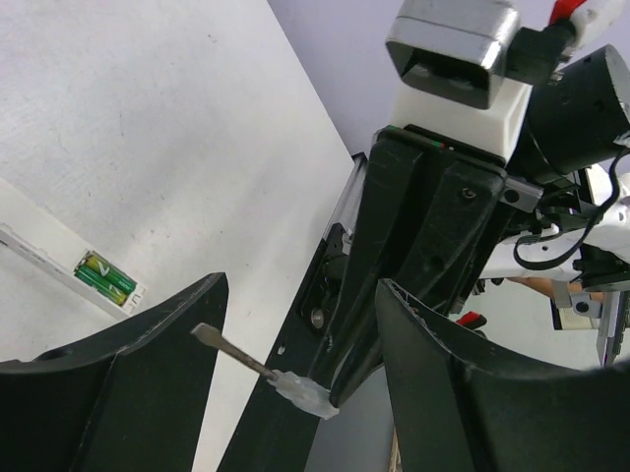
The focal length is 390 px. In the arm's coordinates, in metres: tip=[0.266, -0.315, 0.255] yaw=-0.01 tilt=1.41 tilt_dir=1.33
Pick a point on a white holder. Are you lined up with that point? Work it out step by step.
White holder: at (39, 231)
Where the gripper would land if it went straight down: (38, 335)
Offset right in the picture: about -0.027 m
Offset up in the picture: about 0.066 m
Picture right, in the arm's axes = (cos(yaw), sin(yaw)) = (cos(-0.01), sin(-0.01)) = (1.000, -0.010)
Picture up, in the arm's axes = (-sin(yaw), cos(yaw)) = (0.010, 1.000)
Move = offset right * picture right + offset up * picture up = -0.027 * (1.000, -0.010) + 0.066 * (0.010, 1.000) = (-0.026, 0.066) m
Goal = tip + move = (0.266, -0.315) + (-0.026, 0.066) = (0.240, -0.249) m
Length of the move = sqrt((-0.026)^2 + 0.066^2) = 0.071 m
Lined up (within 0.02 m)? 0.071 >= 0.02, so no
